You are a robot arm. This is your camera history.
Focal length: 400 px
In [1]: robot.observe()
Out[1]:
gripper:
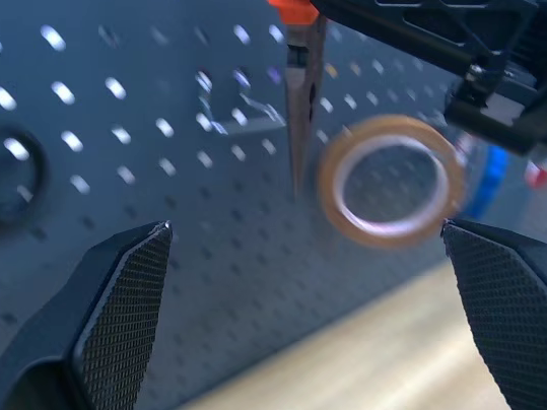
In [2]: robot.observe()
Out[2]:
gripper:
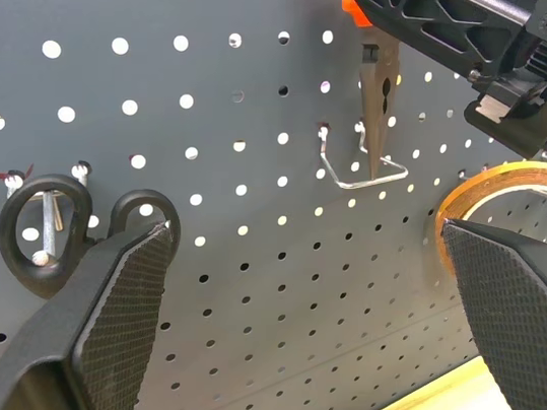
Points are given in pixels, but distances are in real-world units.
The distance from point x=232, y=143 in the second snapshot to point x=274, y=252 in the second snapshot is 7.0 centimeters.
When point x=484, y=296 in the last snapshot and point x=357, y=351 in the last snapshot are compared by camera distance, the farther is point x=357, y=351 in the last snapshot.
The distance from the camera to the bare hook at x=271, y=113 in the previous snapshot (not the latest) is 23.9 centimeters.
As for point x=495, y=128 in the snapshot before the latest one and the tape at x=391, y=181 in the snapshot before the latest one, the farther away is the tape at x=391, y=181 in the snapshot before the latest one.
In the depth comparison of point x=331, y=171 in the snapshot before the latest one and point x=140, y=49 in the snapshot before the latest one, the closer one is point x=140, y=49 in the snapshot before the latest one.
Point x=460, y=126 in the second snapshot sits 24.5 centimeters from the camera.
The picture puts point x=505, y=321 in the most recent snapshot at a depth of 7.8 centimeters.
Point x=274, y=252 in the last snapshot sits 22.4 centimeters from the camera.
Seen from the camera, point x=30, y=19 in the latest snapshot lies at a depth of 13.5 centimeters.
